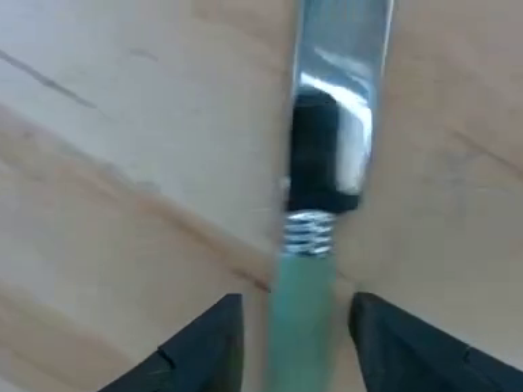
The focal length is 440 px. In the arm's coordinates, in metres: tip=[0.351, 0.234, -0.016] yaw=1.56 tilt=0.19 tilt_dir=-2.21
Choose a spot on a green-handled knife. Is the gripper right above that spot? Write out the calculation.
Green-handled knife: pixel (304, 338)
Spot straight below the gripper: (311, 318)
Offset right in the image ~ 0.000 m
Offset up in the image ~ 0.001 m
Image right, in the arm's axes = (cos(yaw), sin(yaw)) = (cos(1.56), sin(1.56)) = (0.011, 1.000)
Image up, in the arm's axes = (-sin(yaw), cos(yaw)) = (-1.000, 0.011)
Move = offset right * image right + offset up * image up = 0.000 * (0.011, 1.000) + 0.001 * (-1.000, 0.011) = (-0.001, 0.000) m
New position = tip + move = (0.351, 0.234) + (-0.001, 0.000) = (0.350, 0.234) m
Distance to move = sqrt((-0.001)**2 + 0.000**2) = 0.001 m
Lined up (within 0.02 m)? 0.001 < 0.02, so yes
